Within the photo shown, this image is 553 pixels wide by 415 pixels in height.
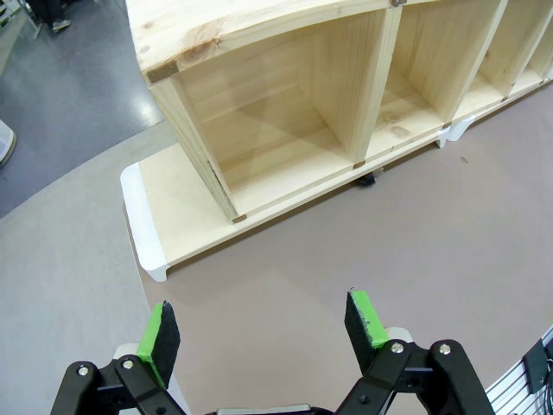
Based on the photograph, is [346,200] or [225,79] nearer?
[225,79]

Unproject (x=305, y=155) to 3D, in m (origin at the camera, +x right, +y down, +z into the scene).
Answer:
(0.043, -0.084, 0.456)

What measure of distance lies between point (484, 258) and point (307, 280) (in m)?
0.299

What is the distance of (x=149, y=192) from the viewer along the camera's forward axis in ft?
1.563

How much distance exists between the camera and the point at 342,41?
12.05 inches

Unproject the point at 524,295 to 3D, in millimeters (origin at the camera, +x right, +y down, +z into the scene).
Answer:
(421, 141, 399)

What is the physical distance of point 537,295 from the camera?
394mm

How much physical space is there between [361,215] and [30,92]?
9.320 ft

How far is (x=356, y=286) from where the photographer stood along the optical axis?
44.2 centimetres

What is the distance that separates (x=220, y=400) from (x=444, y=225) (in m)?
0.442

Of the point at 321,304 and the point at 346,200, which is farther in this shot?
the point at 346,200

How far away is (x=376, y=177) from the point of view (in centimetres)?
50.4

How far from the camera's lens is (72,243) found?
1399 millimetres

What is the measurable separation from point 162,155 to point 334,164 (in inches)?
11.20

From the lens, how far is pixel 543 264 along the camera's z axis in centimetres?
41.2

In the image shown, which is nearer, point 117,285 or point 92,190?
point 117,285

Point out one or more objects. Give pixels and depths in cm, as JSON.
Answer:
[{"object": "wooden shelf", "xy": [260, 104], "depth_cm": 49.9}]

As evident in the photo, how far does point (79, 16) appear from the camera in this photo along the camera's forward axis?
2.340 metres
